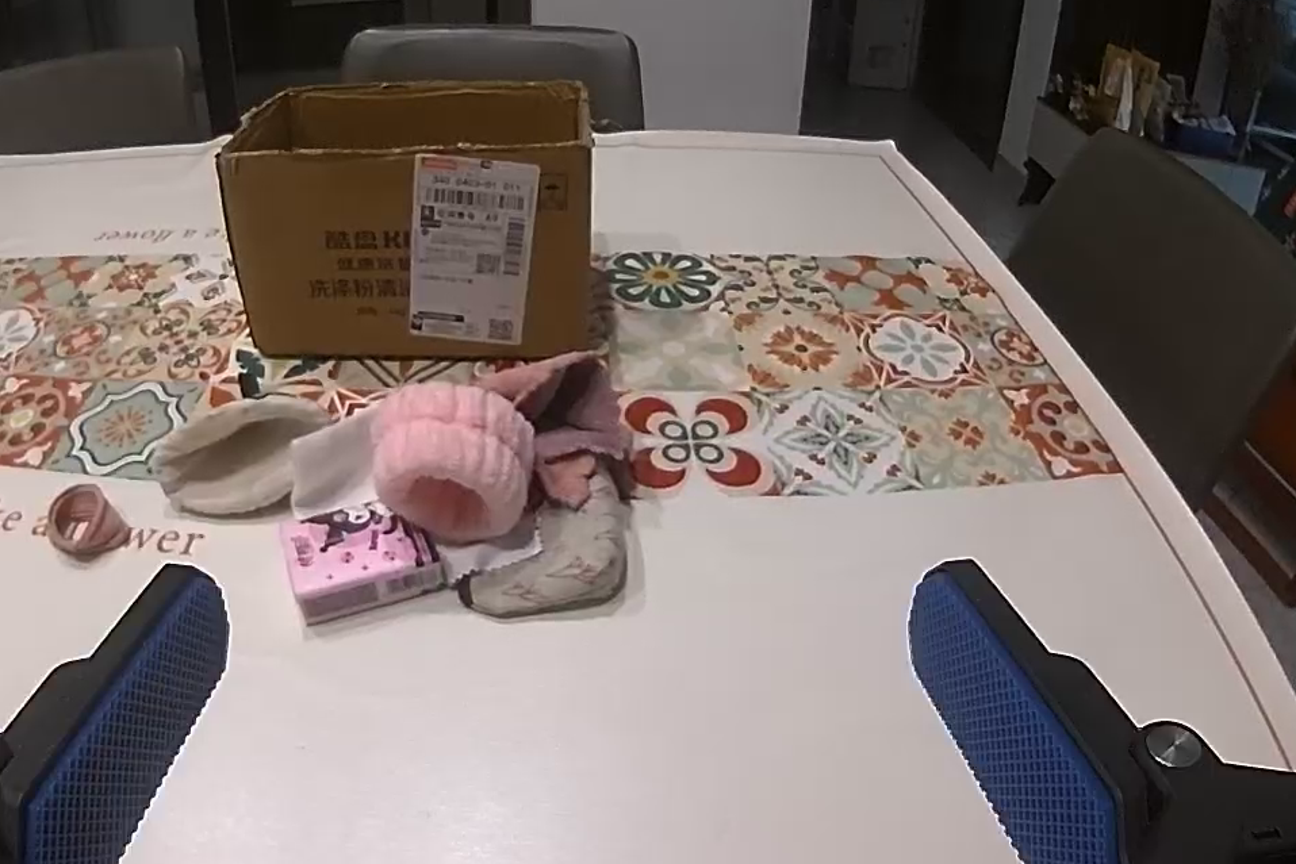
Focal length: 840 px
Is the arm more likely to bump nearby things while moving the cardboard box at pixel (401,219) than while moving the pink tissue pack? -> yes
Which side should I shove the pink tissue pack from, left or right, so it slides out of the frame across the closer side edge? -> right
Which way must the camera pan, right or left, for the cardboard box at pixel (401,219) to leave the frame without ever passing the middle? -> right
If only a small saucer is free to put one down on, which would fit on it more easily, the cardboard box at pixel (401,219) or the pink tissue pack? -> the pink tissue pack
